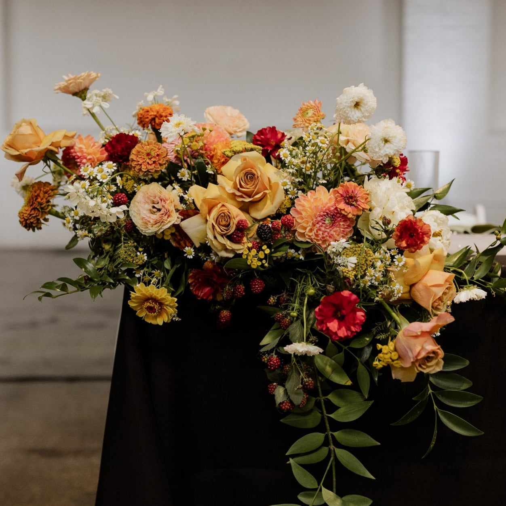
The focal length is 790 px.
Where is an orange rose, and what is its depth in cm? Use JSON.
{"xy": [419, 348], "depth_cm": 97.7}
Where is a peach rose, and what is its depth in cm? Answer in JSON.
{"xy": [215, 219], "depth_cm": 107.0}
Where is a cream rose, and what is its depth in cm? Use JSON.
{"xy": [253, 184], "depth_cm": 108.0}
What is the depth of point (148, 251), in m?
1.14
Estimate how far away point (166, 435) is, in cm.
115.6
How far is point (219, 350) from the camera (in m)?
1.14
